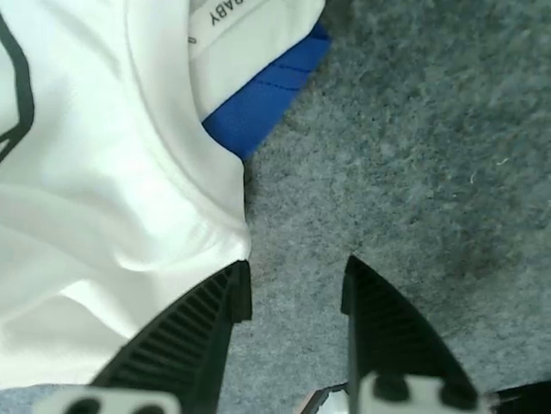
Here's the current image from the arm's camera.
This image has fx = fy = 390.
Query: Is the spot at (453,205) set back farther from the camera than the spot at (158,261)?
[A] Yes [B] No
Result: [A] Yes
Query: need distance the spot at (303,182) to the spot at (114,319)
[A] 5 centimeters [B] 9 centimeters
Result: [B] 9 centimeters
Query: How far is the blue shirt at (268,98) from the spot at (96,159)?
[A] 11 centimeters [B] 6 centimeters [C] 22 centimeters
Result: [B] 6 centimeters
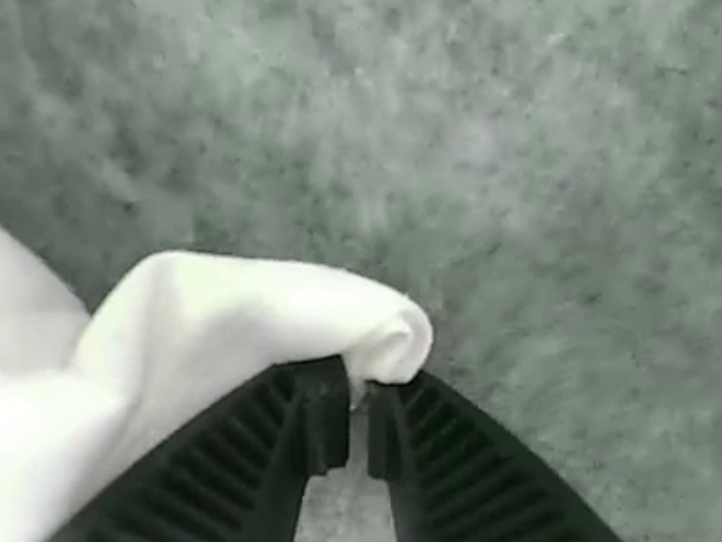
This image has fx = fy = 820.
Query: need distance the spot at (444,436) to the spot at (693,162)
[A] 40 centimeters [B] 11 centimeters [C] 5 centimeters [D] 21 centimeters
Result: [C] 5 centimeters
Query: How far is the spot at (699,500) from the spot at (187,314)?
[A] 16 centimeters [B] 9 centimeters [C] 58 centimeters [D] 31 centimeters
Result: [B] 9 centimeters
